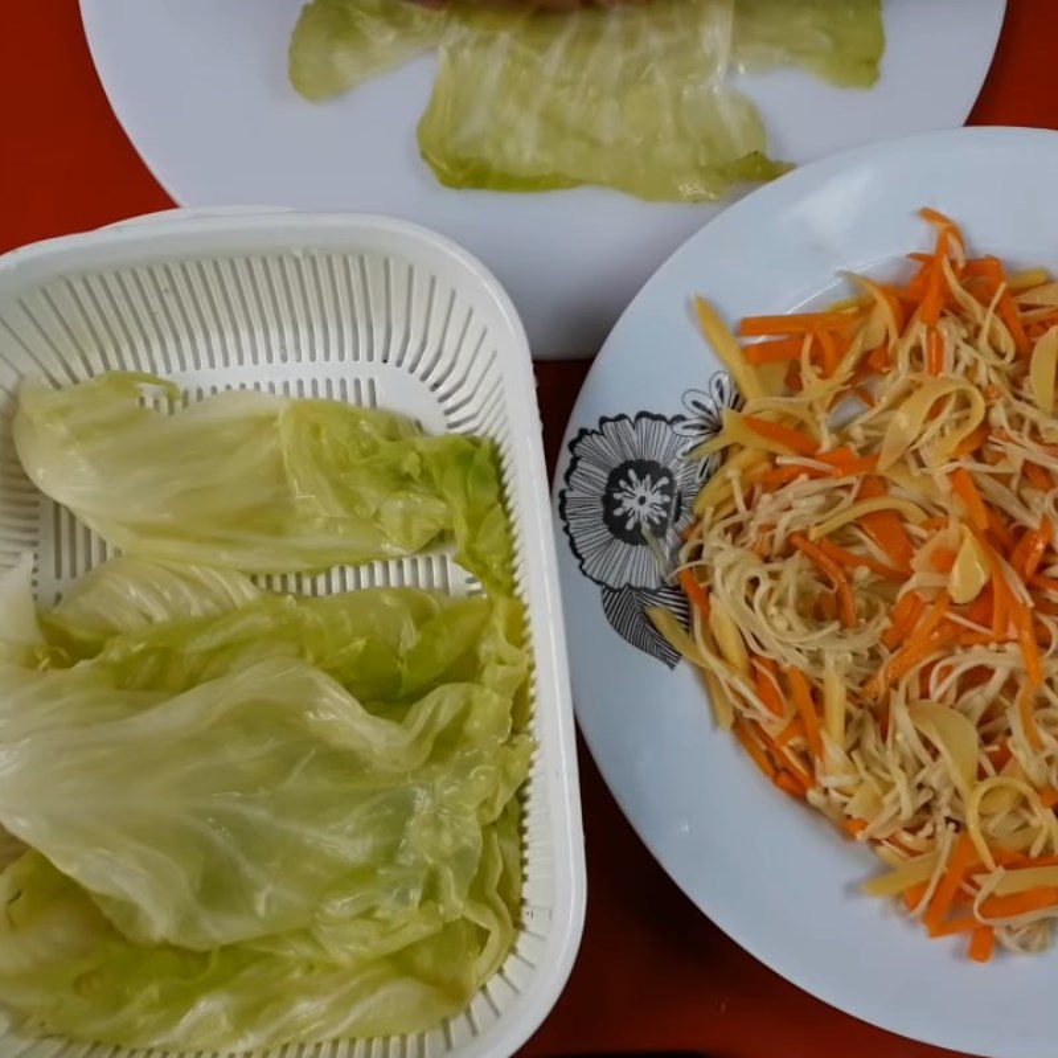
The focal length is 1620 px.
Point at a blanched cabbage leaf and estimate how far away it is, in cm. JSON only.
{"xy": [259, 479], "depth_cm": 44.1}
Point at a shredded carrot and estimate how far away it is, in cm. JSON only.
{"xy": [794, 324], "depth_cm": 45.0}
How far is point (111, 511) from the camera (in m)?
0.431
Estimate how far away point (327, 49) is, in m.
0.493
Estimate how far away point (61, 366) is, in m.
0.444
